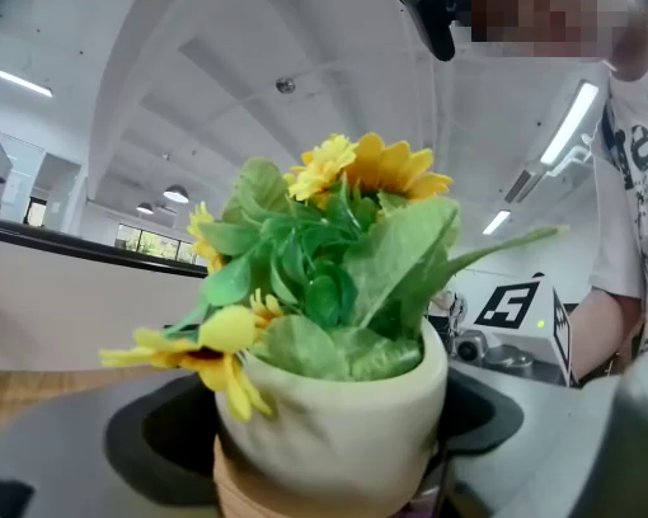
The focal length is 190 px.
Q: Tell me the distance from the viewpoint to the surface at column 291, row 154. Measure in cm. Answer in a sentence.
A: Seen from the camera, the surface at column 291, row 154 lies at a depth of 386.4 centimeters.
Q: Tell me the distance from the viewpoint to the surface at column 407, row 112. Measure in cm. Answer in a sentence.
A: Seen from the camera, the surface at column 407, row 112 lies at a depth of 227.4 centimeters.
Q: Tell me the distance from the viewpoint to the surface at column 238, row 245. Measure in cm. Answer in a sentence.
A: Seen from the camera, the surface at column 238, row 245 lies at a depth of 8.7 centimeters.
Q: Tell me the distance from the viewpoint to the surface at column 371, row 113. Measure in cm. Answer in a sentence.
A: Seen from the camera, the surface at column 371, row 113 lies at a depth of 255.0 centimeters.
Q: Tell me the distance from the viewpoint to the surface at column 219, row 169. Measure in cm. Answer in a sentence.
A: Seen from the camera, the surface at column 219, row 169 lies at a depth of 410.3 centimeters.
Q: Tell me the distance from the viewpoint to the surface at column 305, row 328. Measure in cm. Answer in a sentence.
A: Seen from the camera, the surface at column 305, row 328 lies at a depth of 7.6 centimeters.
